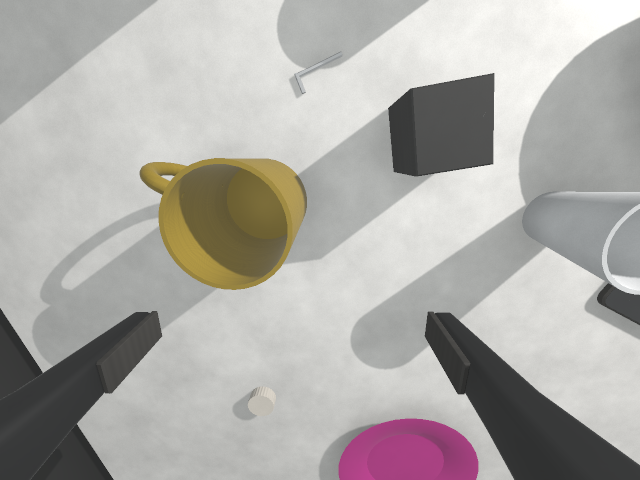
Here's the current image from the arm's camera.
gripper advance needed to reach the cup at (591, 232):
95 millimetres
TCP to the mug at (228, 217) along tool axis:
170 millimetres
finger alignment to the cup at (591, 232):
right: 190 millimetres, up: 7 millimetres
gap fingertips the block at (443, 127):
156 millimetres
